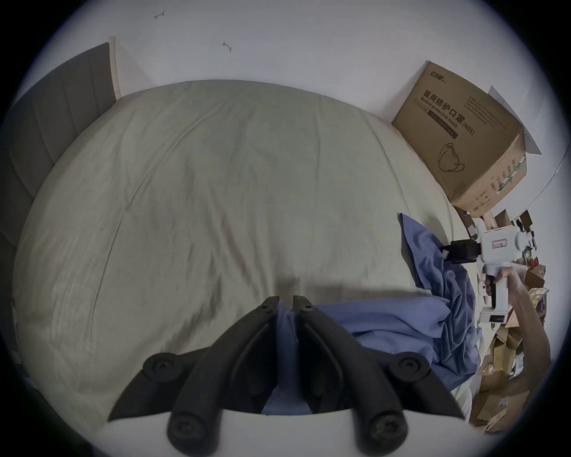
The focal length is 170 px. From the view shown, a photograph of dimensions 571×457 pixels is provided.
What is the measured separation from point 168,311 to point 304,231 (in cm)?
18.5

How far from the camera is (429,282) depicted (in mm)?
219

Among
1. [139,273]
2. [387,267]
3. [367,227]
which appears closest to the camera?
[139,273]

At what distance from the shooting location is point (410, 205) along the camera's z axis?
0.323 meters

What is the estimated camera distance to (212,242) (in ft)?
0.592

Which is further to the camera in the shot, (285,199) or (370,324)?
(285,199)

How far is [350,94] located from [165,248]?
944 mm

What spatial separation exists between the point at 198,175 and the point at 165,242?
0.369ft

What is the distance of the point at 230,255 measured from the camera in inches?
7.04

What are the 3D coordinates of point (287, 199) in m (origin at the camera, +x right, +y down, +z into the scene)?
(0.003, -0.042, 0.236)

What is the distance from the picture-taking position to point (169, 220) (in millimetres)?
178

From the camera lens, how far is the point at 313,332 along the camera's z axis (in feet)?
0.233

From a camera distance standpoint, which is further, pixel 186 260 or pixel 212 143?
pixel 212 143

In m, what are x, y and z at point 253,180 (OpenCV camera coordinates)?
(-0.047, -0.072, 0.239)

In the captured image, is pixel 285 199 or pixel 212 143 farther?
pixel 212 143

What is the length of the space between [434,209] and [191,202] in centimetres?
57.7

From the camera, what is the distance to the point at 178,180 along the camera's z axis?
0.209 meters

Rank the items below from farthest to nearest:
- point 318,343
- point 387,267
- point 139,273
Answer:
point 387,267 → point 139,273 → point 318,343

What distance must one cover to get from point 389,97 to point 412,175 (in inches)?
23.34

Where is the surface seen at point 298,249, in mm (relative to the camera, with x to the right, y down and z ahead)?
(16, 25, 202)

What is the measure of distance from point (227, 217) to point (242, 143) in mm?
164

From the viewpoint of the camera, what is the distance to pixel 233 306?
15.4 cm

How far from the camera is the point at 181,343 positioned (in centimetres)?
12.1
